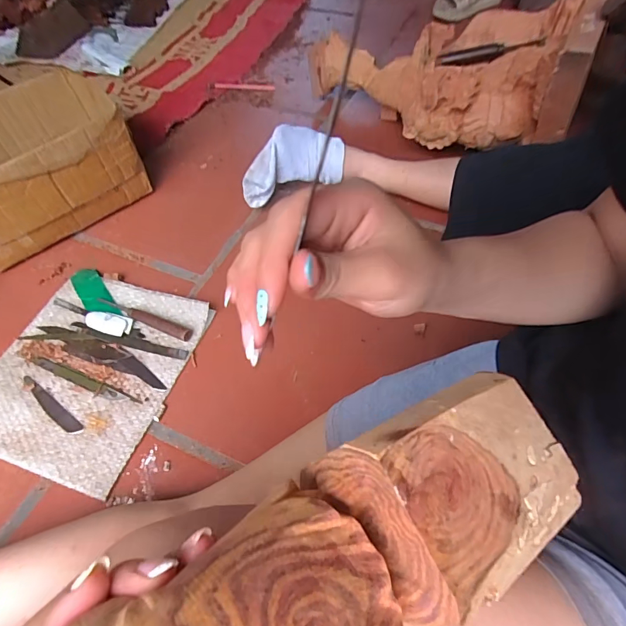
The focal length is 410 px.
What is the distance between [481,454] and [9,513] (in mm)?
573

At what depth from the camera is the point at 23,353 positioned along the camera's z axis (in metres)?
0.609

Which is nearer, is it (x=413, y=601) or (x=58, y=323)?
(x=413, y=601)

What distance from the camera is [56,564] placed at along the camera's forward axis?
349 mm

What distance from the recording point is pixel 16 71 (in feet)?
4.011

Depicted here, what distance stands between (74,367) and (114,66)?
0.947 meters

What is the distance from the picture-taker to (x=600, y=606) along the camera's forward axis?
223 mm

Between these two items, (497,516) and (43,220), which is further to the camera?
(43,220)

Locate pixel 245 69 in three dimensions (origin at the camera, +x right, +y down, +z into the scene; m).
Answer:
(-0.177, -0.615, 1.128)

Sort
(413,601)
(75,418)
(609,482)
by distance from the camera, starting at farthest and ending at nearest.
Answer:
(75,418) → (609,482) → (413,601)

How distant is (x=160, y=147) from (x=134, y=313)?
455mm

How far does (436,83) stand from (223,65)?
25.41 inches

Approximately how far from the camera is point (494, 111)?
0.736 meters

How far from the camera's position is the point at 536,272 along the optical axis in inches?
11.36

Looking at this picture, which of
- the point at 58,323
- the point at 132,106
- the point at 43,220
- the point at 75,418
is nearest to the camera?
the point at 75,418

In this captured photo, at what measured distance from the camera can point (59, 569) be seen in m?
0.346

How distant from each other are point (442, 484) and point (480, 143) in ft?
2.503

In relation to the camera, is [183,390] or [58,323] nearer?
[183,390]

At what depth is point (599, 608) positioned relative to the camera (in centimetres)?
22.2

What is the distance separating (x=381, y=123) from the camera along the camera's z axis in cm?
96.7

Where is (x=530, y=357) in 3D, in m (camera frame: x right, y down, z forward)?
(0.210, 0.045, 0.395)

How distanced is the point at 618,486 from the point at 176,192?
2.726ft

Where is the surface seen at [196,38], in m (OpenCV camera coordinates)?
(-0.339, -0.776, 1.270)
